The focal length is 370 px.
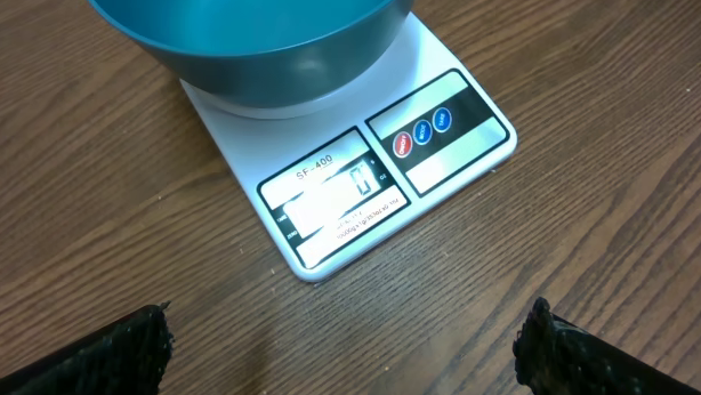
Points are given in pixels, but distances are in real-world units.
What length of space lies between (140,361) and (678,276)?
0.254m

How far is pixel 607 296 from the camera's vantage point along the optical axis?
0.197 m

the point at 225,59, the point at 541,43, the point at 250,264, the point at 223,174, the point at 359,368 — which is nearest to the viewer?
the point at 225,59

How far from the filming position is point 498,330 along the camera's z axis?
194 mm

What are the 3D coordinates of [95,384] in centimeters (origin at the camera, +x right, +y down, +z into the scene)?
(-4.8, 3.5, 7.0)

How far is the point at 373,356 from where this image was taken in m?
0.192

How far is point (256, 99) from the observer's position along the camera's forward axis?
18.0 centimetres

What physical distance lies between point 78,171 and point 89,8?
0.147 metres

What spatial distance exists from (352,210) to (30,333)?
7.56 inches

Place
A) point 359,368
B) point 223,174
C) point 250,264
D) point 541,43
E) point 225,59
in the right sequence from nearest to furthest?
point 225,59 < point 359,368 < point 250,264 < point 223,174 < point 541,43

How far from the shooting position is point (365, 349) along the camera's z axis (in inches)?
7.63

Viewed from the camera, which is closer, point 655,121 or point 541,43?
point 655,121

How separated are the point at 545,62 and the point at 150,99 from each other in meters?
0.274

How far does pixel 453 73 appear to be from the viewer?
226 mm

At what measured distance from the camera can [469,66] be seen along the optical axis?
0.253 metres

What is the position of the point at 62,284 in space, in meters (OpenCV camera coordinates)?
(-0.168, 0.051, 0.214)

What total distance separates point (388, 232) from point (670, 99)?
20.6 cm

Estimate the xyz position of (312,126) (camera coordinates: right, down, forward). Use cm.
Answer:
(-2.2, -4.2, 21.7)

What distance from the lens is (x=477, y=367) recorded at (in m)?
0.189

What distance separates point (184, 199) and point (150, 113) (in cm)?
7.2

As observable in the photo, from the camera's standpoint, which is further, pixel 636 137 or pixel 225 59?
pixel 636 137

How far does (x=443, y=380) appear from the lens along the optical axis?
18.7 cm

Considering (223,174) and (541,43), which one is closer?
(223,174)
